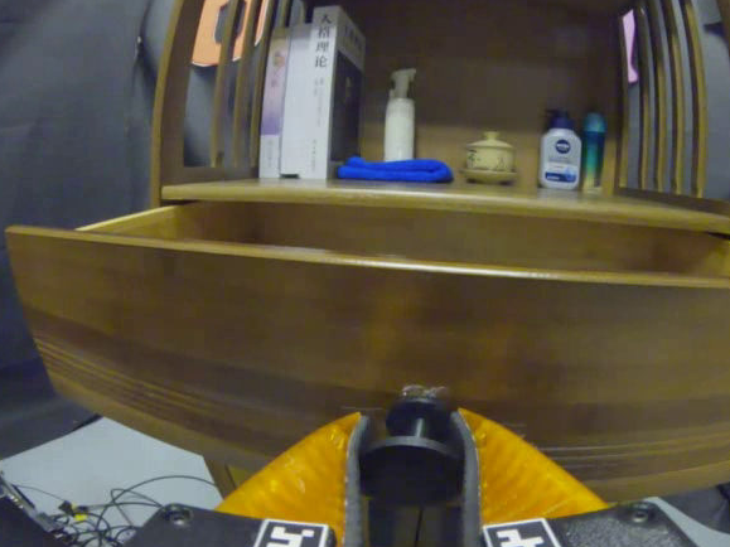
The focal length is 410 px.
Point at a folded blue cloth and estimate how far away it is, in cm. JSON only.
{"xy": [395, 169], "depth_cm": 49.6}
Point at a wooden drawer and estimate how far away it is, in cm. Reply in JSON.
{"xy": [458, 338], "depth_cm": 13.3}
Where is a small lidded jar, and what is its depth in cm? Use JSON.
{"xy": [488, 158], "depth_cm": 54.3}
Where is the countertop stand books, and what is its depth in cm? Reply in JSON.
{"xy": [313, 96], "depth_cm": 46.8}
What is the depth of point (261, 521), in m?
0.061
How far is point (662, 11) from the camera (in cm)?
35.7
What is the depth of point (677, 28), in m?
0.344
